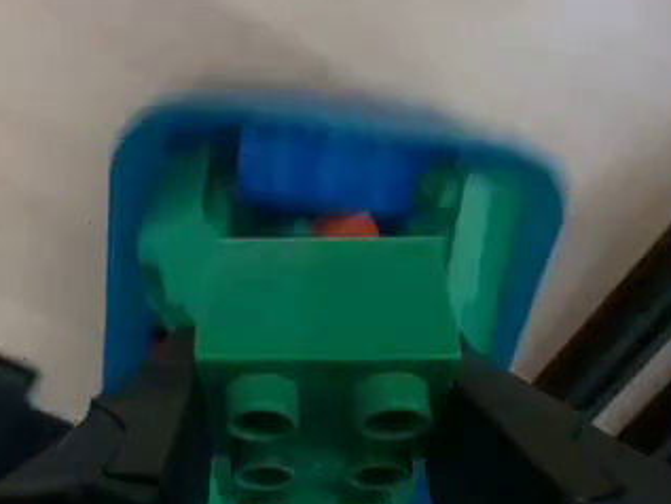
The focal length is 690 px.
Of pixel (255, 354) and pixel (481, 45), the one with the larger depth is pixel (481, 45).
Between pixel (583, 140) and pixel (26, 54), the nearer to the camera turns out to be pixel (26, 54).
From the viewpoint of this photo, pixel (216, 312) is 9 centimeters away.
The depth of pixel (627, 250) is 28 centimeters.
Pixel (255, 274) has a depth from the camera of 9 centimeters.
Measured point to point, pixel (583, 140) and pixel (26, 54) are 20 centimeters apart.
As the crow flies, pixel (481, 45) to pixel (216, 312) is 18 centimeters.
